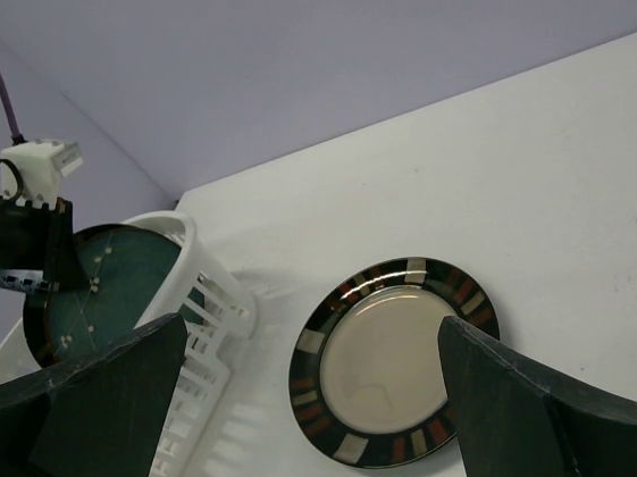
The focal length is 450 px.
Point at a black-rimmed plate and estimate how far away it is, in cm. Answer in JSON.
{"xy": [368, 394], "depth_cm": 43.6}
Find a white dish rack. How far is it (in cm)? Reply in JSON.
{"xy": [217, 307], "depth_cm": 53.0}
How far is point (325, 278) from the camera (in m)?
0.583
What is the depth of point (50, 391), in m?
0.083
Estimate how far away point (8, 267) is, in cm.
41.5
